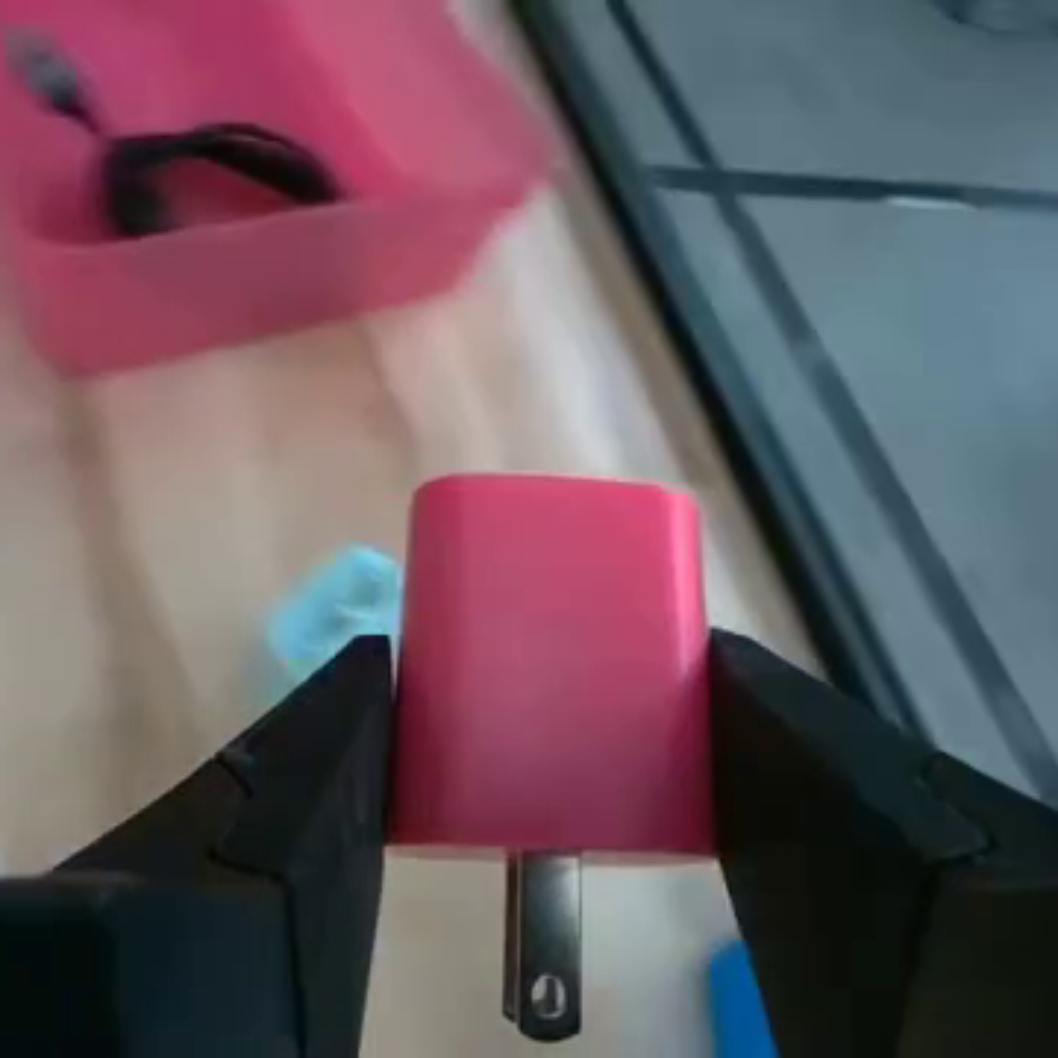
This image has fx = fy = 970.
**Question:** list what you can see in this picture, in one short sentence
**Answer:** there's a pink plug adapter held in black gripper fingers, a pink bin with a black cable in it, a blurry light blue item, a bit of something bright blue, a light wood-look surface and a dark grey panelled area.

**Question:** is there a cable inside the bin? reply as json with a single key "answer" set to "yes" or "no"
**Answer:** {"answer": "yes"}

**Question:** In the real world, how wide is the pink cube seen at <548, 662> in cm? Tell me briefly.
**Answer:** Maybe 3.0 cm.

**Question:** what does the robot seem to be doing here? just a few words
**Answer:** picking up and moving a plug adapter

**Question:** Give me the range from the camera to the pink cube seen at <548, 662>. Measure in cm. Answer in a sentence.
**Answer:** The depth is 9.3 cm.

